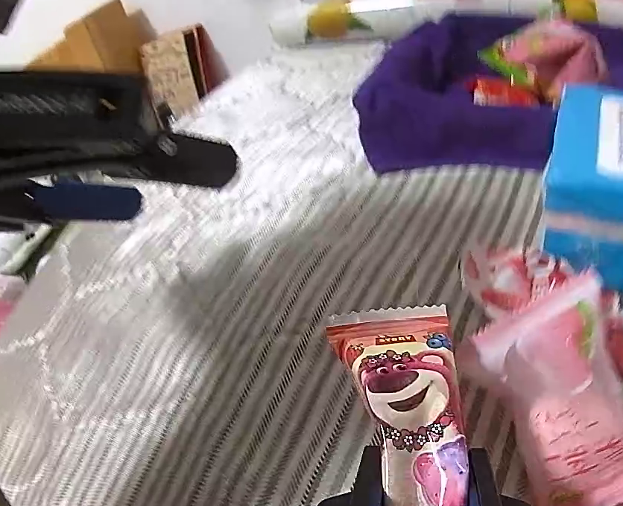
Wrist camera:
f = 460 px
camera distance: point (220, 271) less than point (522, 280)?
=> no
I'm trying to figure out if point (618, 386) or the striped quilt at (179, 344) is closer to the camera. Which?
=> point (618, 386)
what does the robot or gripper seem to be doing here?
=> handling a small wrapped snack
Depth to the long pink bear-print lollipop packet at (410, 389), please.
=> roughly 109 mm
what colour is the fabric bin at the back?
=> purple
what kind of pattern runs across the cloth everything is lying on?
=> thin dark stripes
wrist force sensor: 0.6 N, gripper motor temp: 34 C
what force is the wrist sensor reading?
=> 0.6 N
